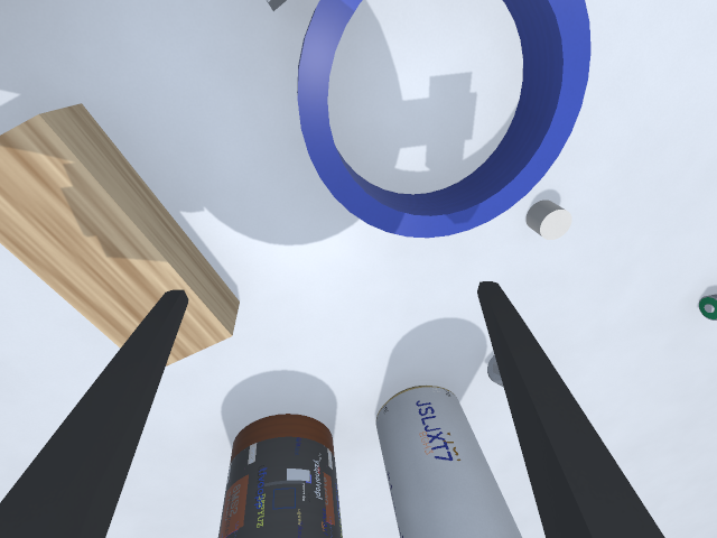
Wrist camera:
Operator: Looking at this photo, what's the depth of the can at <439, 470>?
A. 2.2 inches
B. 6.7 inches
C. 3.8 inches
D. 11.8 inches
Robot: B. 6.7 inches
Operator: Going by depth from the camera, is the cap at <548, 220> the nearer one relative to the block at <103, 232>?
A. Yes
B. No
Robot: B. No
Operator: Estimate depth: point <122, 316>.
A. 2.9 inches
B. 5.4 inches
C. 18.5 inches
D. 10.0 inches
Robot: B. 5.4 inches
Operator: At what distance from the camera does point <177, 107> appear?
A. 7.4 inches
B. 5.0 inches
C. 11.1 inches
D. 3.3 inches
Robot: B. 5.0 inches
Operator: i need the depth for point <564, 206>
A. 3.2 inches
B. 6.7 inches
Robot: B. 6.7 inches
